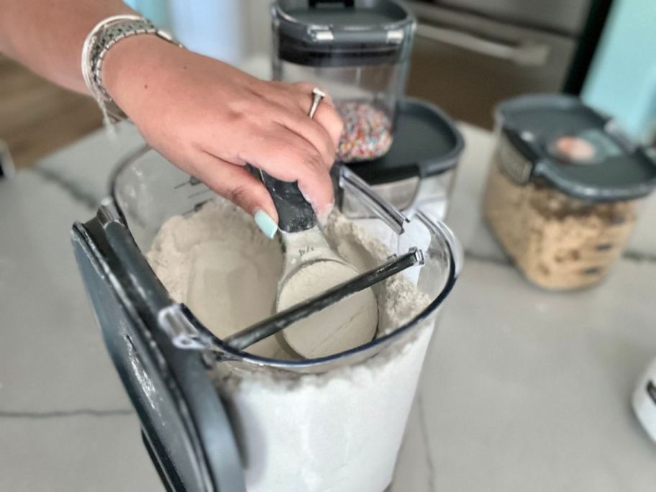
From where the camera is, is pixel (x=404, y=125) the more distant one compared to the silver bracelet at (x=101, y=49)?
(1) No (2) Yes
(2)
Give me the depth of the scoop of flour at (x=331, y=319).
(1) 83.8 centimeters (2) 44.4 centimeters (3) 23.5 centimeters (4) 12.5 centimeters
(2)
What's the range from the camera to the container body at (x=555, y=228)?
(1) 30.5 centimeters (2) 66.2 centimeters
(2)
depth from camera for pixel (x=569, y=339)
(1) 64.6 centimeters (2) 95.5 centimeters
(1)
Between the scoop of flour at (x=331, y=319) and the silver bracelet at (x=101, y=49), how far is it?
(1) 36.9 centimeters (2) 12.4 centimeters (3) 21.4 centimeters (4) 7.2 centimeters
(3)
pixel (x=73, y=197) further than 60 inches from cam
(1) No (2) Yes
(1)
